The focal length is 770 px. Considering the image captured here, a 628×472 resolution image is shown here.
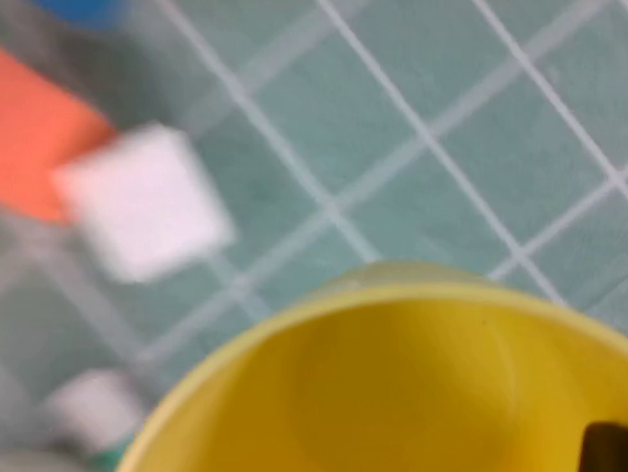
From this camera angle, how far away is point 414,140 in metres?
0.267

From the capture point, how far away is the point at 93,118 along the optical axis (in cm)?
24.0

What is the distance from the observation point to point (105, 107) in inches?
10.43

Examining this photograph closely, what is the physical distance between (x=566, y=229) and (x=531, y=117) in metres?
0.040

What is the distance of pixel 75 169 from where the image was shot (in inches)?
9.39

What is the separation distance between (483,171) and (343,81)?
5.7 cm

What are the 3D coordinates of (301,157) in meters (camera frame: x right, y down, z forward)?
(-0.004, -0.027, 0.265)

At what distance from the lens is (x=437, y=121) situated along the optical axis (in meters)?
0.267

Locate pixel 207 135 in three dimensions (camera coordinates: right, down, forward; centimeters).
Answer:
(-3.6, -3.4, 26.5)

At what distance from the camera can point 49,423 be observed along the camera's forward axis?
0.258 m

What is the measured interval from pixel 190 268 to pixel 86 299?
0.118ft

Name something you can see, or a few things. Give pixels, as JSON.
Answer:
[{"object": "yellow cup", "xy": [378, 436]}]

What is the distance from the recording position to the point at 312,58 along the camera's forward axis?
10.48 inches

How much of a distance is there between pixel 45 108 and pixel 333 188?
0.093 meters

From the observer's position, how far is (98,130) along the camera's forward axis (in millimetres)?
244
